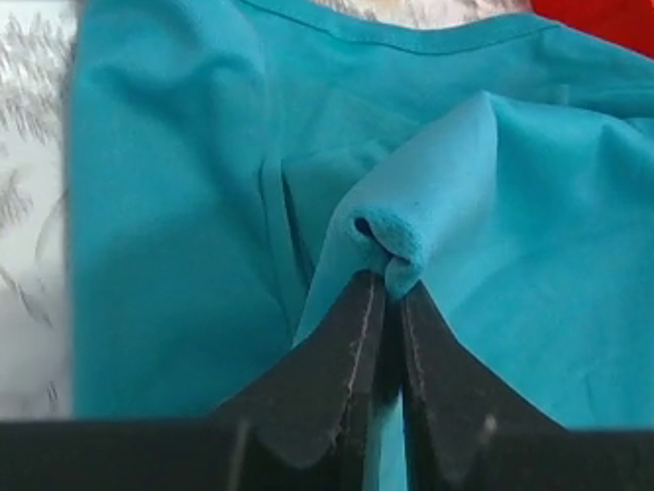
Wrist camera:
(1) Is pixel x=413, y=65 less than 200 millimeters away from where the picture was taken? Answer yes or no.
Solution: no
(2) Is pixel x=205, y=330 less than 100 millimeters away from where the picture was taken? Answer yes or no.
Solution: no
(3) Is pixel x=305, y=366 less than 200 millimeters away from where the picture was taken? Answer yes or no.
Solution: yes
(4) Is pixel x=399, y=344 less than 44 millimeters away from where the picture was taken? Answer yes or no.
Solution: no
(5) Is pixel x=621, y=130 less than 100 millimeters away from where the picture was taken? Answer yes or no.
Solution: no
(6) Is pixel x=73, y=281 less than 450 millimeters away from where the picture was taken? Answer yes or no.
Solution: yes
